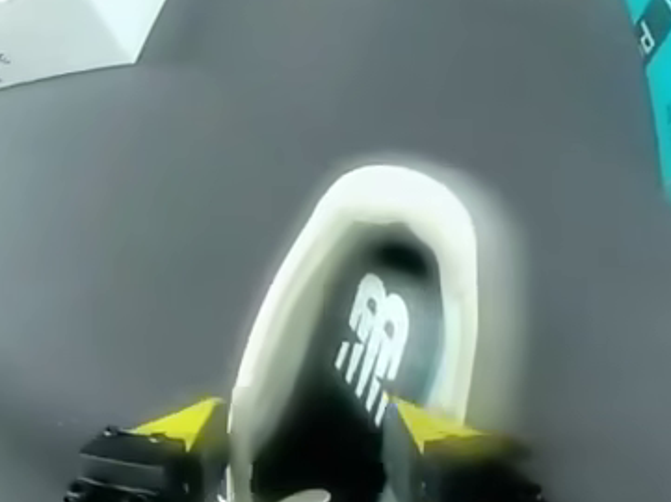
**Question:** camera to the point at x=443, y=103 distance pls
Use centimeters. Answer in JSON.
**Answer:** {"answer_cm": 23.3}

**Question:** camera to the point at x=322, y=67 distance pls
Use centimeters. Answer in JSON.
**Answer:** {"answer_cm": 24.2}

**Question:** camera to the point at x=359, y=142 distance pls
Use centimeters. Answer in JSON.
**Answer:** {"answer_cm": 22.9}

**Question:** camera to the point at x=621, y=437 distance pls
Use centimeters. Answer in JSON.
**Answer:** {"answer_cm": 18.1}

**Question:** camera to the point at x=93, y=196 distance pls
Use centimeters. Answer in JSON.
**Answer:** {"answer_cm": 23.0}

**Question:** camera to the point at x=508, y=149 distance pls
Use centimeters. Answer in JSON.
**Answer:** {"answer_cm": 22.5}

